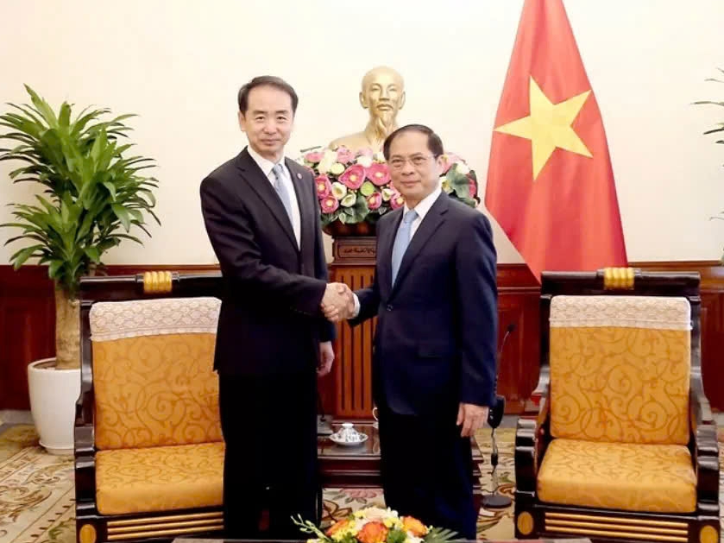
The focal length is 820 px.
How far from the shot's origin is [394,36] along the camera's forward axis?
4.55 meters

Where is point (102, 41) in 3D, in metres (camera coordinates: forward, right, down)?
(4.56, -1.45, -1.28)

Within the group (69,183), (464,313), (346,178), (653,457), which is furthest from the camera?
(69,183)

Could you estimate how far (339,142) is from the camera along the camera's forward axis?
3.96m

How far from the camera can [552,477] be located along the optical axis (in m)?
2.48

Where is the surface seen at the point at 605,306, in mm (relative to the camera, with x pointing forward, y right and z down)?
(2876, 857, 122)

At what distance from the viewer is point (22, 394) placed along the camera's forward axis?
4702 millimetres

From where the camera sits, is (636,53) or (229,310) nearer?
(229,310)

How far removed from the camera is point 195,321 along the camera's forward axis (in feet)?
9.56

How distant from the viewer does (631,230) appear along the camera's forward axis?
461 centimetres

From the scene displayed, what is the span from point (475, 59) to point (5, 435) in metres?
3.30

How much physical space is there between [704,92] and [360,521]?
12.6ft

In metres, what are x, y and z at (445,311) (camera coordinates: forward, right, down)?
(2.20, 0.23, 0.11)

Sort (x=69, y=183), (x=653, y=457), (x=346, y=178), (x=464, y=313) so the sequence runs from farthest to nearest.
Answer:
1. (x=69, y=183)
2. (x=346, y=178)
3. (x=653, y=457)
4. (x=464, y=313)

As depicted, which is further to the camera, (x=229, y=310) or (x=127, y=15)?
(x=127, y=15)

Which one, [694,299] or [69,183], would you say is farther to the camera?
[69,183]

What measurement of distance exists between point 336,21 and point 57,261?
198cm

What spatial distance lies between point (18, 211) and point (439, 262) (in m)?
3.21

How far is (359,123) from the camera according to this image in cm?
460

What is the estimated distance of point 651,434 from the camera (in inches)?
110

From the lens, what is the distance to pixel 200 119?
15.1 feet

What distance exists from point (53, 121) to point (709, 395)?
3.81 metres

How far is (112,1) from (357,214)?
2.14 meters
